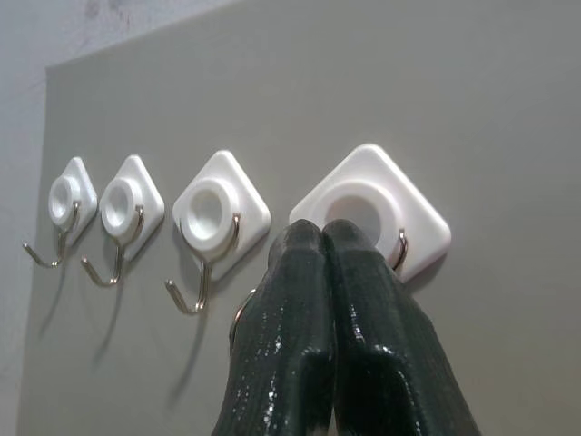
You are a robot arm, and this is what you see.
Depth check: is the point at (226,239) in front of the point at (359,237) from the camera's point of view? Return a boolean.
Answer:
False
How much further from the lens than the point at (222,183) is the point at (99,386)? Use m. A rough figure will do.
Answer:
0.04 meters
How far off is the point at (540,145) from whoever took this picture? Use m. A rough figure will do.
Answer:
0.09 meters
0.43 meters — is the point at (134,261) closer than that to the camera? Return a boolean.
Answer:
True
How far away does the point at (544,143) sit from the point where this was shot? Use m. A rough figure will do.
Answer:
0.09 meters
